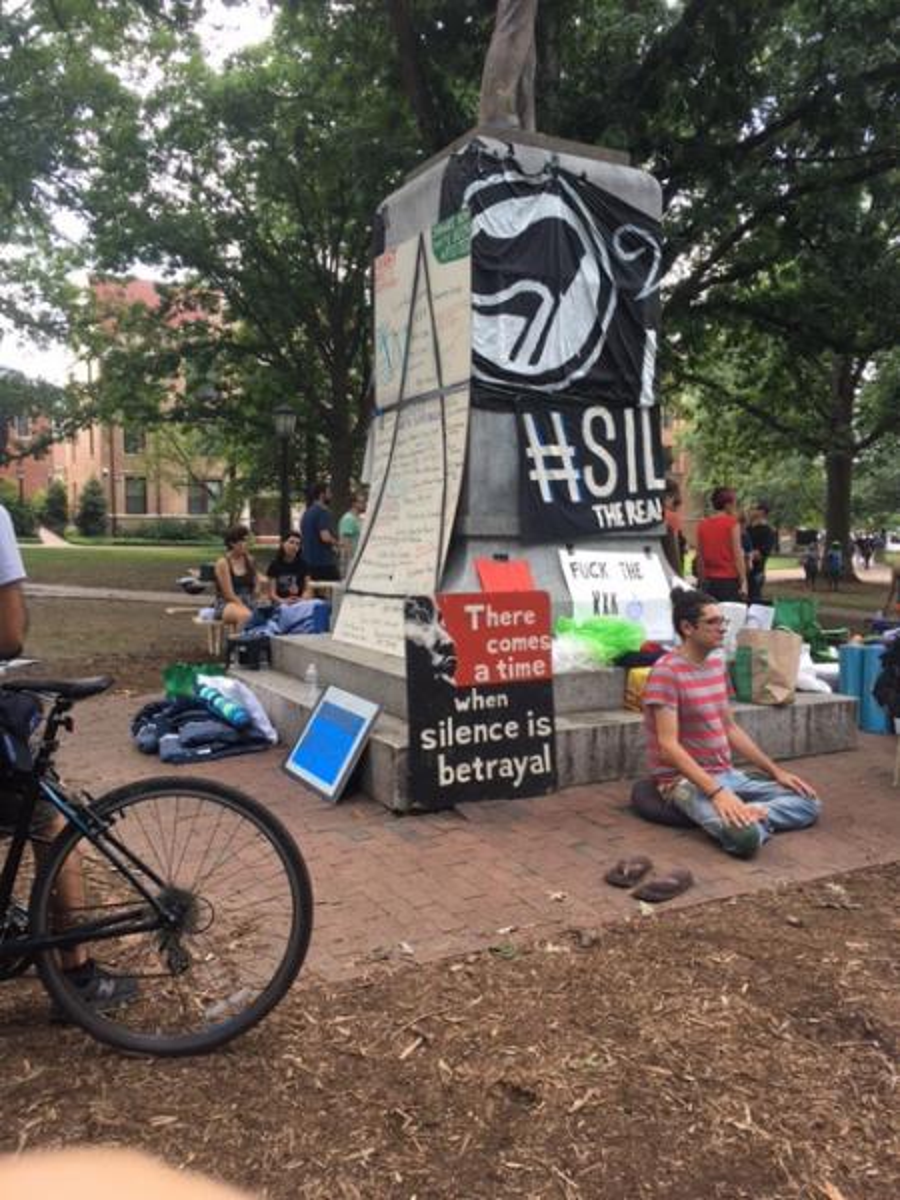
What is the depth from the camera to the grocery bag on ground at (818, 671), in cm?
692.6
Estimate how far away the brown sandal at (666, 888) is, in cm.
402.0
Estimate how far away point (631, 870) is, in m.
4.184
